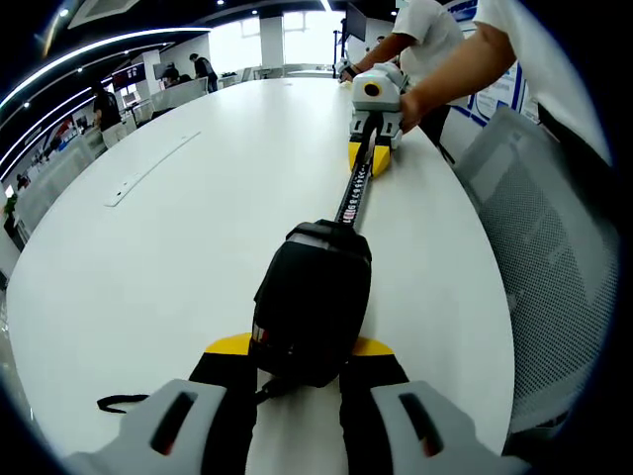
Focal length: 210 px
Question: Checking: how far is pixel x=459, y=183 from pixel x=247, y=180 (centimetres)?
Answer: 34.6

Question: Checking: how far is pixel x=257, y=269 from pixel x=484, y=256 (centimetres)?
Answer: 25.3

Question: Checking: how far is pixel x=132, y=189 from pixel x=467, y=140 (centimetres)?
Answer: 236.7

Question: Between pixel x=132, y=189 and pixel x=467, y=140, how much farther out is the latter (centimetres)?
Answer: 113.9

